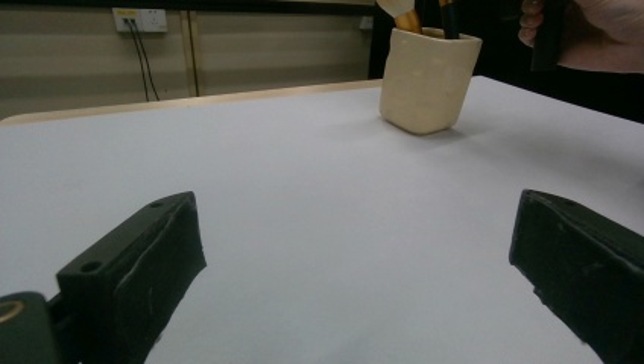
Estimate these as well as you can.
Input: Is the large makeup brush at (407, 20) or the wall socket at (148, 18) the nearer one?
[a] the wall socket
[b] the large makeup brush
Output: [b]
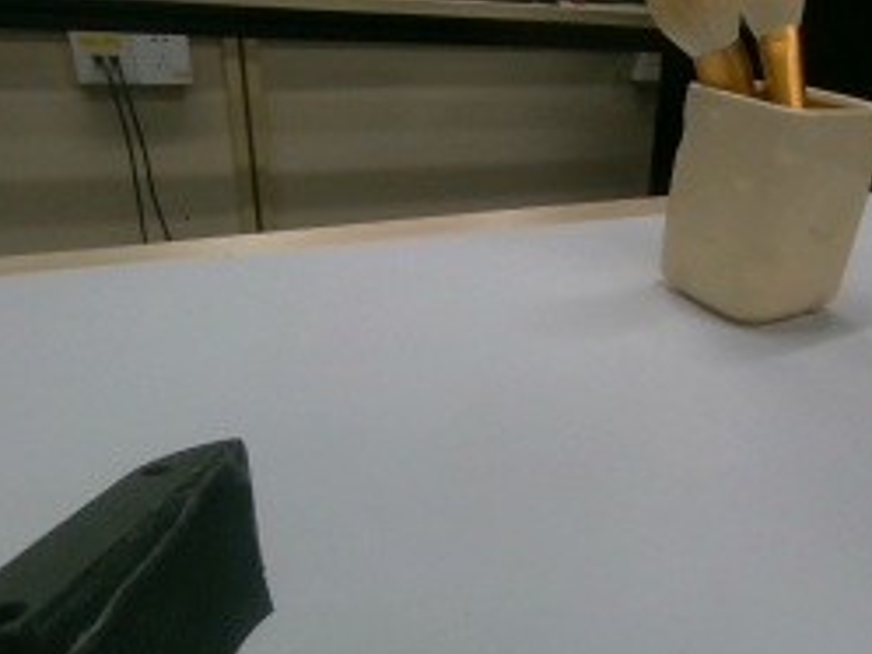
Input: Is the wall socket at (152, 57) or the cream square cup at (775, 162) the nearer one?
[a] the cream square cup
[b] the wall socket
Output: [a]
